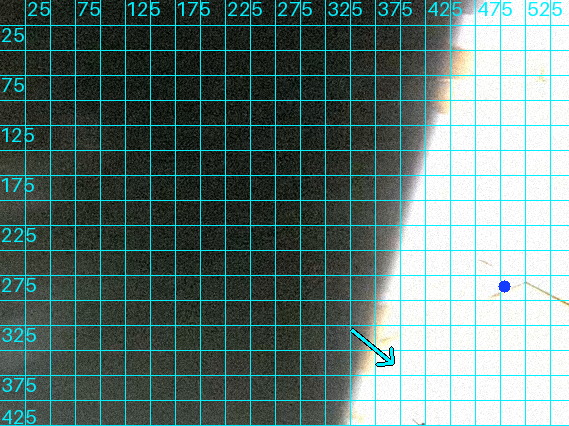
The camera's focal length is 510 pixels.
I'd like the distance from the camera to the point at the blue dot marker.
~44.3cm
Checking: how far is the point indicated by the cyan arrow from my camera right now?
~31.8cm
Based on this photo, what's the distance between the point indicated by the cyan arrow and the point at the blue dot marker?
~16.6cm
